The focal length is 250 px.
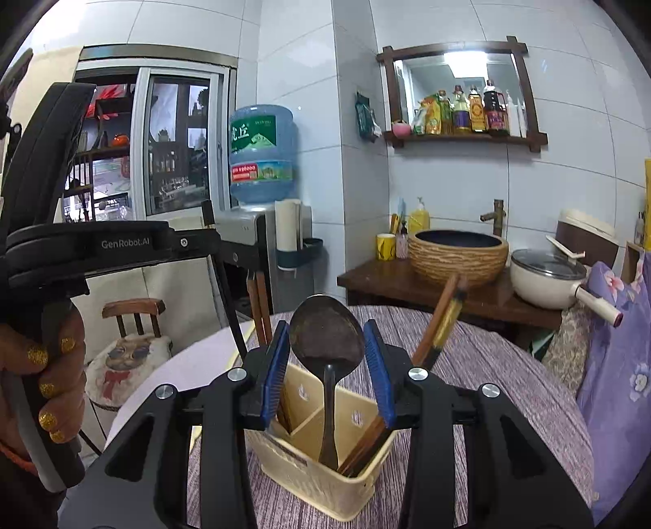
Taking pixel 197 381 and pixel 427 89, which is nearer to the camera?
pixel 197 381

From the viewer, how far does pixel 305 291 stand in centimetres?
104.6

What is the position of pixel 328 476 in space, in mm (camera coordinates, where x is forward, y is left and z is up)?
(114, -2, -134)

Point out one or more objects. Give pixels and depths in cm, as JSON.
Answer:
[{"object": "basket", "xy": [309, 476], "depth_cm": 13.7}, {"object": "dark spoon", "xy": [326, 338], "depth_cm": 11.1}]

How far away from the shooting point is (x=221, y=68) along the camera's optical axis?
0.843 m

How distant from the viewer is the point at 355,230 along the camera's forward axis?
3.227 feet

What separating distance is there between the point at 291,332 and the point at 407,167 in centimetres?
116.4

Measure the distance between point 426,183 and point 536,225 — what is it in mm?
554

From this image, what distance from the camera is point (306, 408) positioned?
0.715ft

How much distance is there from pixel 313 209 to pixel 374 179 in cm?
31.9

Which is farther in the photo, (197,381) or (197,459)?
(197,381)

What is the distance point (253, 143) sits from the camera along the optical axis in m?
0.790

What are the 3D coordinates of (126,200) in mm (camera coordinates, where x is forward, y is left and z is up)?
(783, 843, 264)

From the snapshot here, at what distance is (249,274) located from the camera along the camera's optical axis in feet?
3.031

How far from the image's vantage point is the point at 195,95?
840 millimetres

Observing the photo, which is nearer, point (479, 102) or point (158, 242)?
point (158, 242)

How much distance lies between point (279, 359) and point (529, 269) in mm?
722

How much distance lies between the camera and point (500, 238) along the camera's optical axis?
0.763 m
